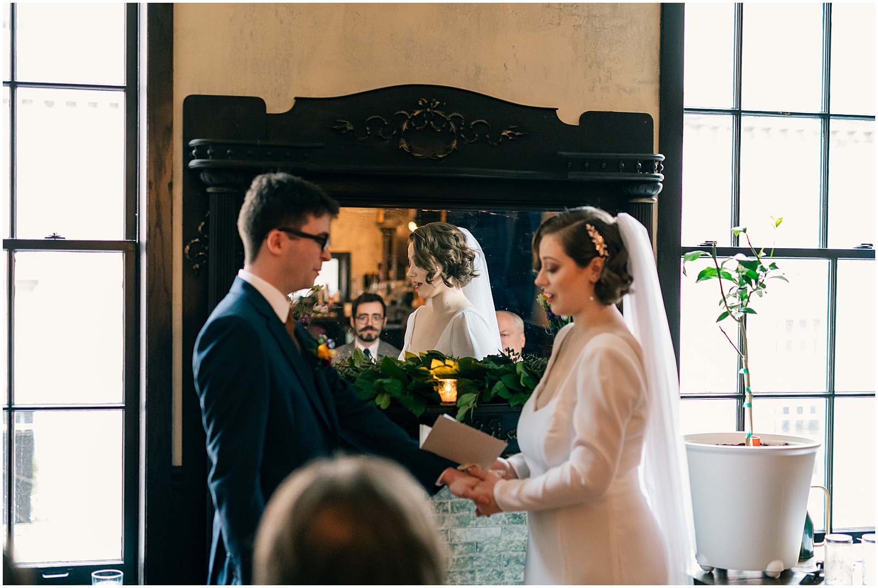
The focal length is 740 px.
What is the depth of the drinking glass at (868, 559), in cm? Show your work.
Edge pixels: (868, 533), (868, 585)
Real size ≈ 20.4 cm
Size in the image = 585 - 533 = 52 px
Distance from the camera = focal length · real size / size in the image = 740 · 20.4 / 52 = 290.3 cm
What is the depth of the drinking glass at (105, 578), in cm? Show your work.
Edge pixels: (91, 577), (123, 577)
Real size ≈ 11.8 cm
Size in the image = 123 - 91 = 32 px
Distance from the camera = focal length · real size / size in the image = 740 · 11.8 / 32 = 272.9 cm
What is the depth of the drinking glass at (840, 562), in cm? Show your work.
Edge pixels: (838, 533), (838, 585)
Real size ≈ 20.2 cm
Size in the image = 585 - 533 = 52 px
Distance from the camera = focal length · real size / size in the image = 740 · 20.2 / 52 = 287.5 cm
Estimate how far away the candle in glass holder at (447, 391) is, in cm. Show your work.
Edge pixels: (447, 378), (447, 403)
Real size ≈ 9.6 cm
Size in the image = 403 - 378 = 25 px
Distance from the camera = focal length · real size / size in the image = 740 · 9.6 / 25 = 284.2 cm
